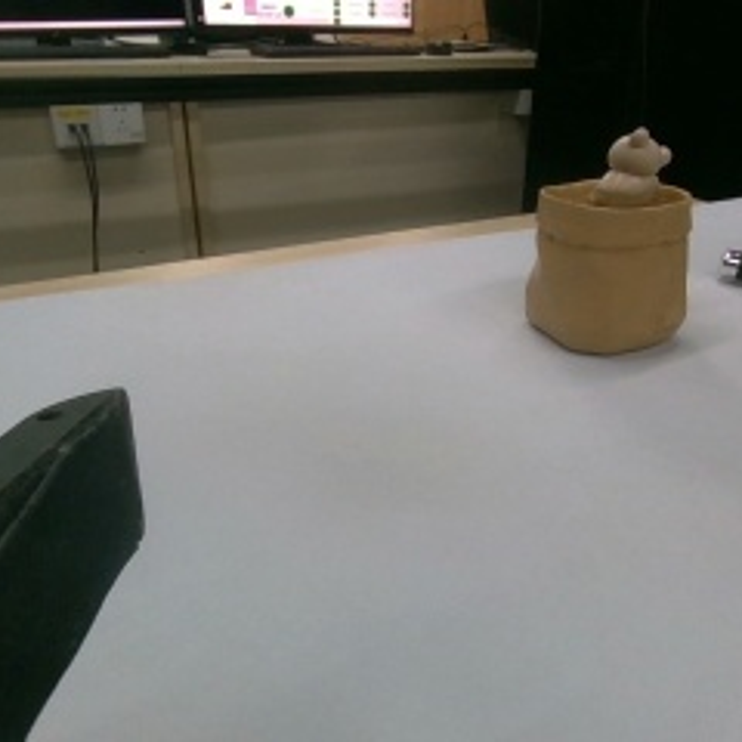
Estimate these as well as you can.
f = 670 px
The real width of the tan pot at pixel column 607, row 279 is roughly 7.5cm.
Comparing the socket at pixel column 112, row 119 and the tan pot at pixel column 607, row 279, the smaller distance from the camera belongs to the tan pot.
